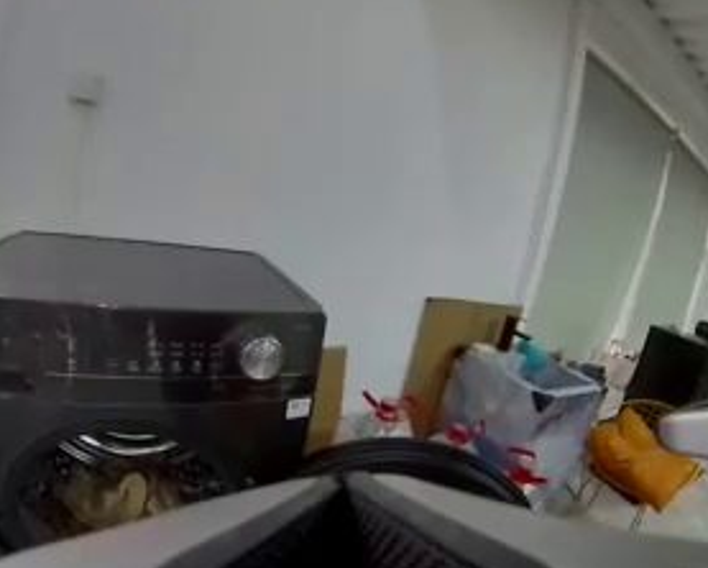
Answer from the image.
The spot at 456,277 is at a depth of 5 feet.
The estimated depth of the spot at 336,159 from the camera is 4 feet.
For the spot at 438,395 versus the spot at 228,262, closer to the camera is the spot at 228,262.
